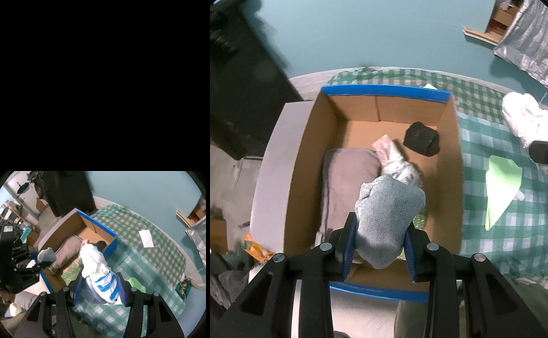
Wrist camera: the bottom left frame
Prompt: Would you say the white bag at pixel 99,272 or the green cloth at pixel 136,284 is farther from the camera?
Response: The more distant is the green cloth.

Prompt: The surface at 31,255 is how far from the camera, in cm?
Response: That's 15.4 centimeters.

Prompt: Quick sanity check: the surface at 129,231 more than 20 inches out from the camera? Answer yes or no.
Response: Yes

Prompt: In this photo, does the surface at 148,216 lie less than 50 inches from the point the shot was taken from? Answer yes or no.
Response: Yes

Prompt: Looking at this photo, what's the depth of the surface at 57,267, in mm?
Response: About 319 millimeters from the camera.

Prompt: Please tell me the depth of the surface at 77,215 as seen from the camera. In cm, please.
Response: 33.2 centimeters.

